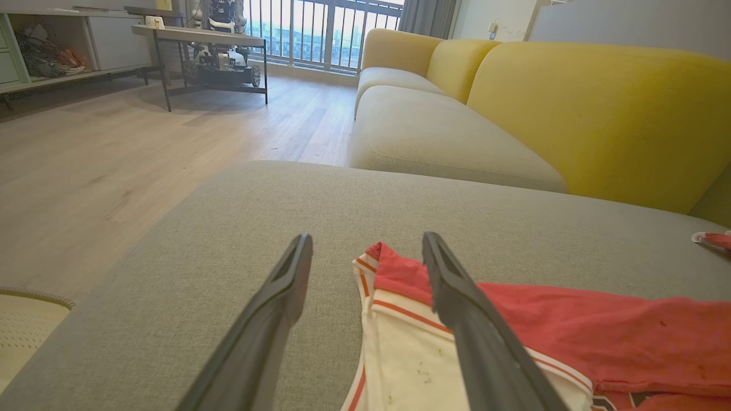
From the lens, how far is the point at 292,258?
93mm

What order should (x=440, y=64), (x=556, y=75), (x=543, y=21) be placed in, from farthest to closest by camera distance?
1. (x=440, y=64)
2. (x=543, y=21)
3. (x=556, y=75)

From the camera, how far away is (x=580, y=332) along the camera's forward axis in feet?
0.665

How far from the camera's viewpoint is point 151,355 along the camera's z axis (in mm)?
188

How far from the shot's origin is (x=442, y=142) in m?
0.731

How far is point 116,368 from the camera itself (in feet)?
0.591

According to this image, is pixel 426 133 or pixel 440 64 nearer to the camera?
pixel 426 133

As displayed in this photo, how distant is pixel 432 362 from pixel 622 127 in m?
0.769

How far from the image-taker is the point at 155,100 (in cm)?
190.0

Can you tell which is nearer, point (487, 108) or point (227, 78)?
point (487, 108)

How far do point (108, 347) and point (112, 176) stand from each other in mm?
1200

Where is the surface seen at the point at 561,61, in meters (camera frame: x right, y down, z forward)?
(0.626, -0.434, 0.865)

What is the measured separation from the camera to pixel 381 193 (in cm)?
40.4

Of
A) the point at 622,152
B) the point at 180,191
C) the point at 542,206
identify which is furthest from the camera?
the point at 180,191

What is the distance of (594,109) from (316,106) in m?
1.978

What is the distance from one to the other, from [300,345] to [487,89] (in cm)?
146.7

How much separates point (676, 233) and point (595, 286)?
303 mm

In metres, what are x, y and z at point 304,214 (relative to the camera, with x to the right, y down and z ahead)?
(-0.073, 0.020, 0.340)

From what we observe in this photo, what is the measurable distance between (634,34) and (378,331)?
4.642ft

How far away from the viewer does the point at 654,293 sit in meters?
0.282

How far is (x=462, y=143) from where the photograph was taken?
74.0 cm

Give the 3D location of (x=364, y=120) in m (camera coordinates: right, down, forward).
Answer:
(-0.001, -0.267, 0.958)

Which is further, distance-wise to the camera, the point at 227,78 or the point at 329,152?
the point at 227,78
